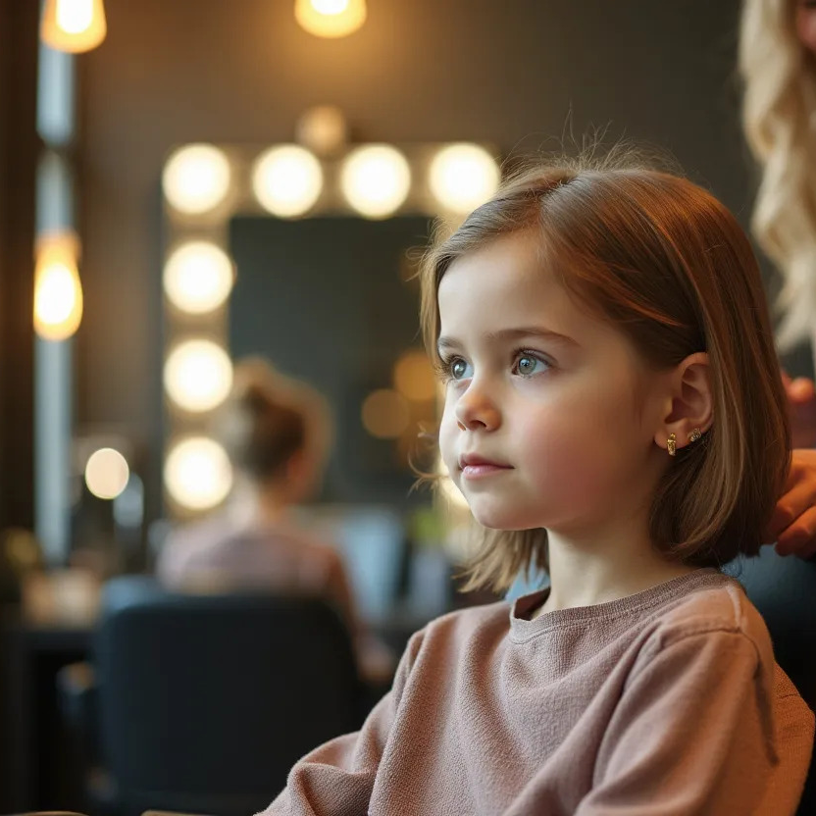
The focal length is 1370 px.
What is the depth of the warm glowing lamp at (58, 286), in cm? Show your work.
Edges: (58, 232), (57, 341)
True size: about 28.1 cm
Size in pixels = sqrt((58 - 57)^2 + (341 - 232)^2) = 109 px
Depth = focal length * true size / size in pixels = 1370 * 28.1 / 109 = 353.2 cm
